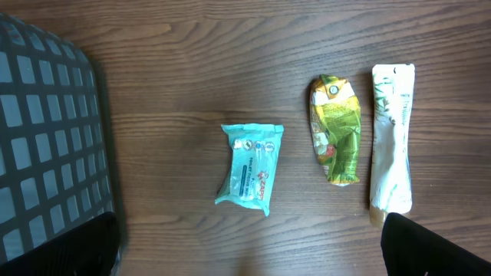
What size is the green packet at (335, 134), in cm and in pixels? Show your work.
Physical span ≈ 13.1 cm
Opposite edges: (334, 76), (337, 185)
Span in the image = √((337 - 334)² + (185 - 76)²) = 109 px
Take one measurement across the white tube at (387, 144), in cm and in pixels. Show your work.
Physical span ≈ 4.3 cm
Opposite edges: (373, 144), (407, 145)
Span in the image = √((407 - 373)² + (145 - 144)²) = 34 px
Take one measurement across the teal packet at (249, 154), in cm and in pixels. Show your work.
Physical span ≈ 12.4 cm
Opposite edges: (245, 207), (253, 123)
Span in the image = √((253 - 245)² + (207 - 123)²) = 84 px
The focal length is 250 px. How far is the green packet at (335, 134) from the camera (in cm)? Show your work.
Distance = focal length · physical span / span in the image = 250 · 13.1 / 109 = 30.0 cm
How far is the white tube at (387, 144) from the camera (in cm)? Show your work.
Distance = focal length · physical span / span in the image = 250 · 4.3 / 34 = 31.6 cm
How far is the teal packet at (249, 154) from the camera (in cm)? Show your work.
Distance = focal length · physical span / span in the image = 250 · 12.4 / 84 = 36.9 cm
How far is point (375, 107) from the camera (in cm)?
31.3
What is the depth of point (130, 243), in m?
0.41
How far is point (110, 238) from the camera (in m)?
0.09
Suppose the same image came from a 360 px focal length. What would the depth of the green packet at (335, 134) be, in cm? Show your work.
Distance = focal length · physical span / span in the image = 360 · 13.1 / 109 = 43.3 cm
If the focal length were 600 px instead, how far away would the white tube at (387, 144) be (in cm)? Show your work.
Distance = focal length · physical span / span in the image = 600 · 4.3 / 34 = 75.9 cm
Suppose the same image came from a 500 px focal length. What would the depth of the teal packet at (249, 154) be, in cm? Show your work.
Distance = focal length · physical span / span in the image = 500 · 12.4 / 84 = 73.8 cm
